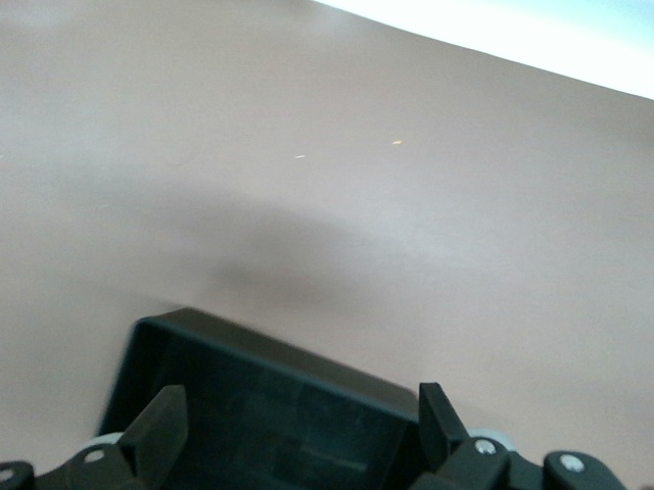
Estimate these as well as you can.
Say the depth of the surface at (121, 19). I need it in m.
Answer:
0.453
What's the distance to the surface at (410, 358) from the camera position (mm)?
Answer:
463
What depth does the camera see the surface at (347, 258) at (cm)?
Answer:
46.0
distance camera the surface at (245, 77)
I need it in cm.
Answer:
45.2
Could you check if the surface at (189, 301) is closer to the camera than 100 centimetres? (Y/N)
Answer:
Y
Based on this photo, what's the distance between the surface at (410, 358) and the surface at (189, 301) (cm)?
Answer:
26.9
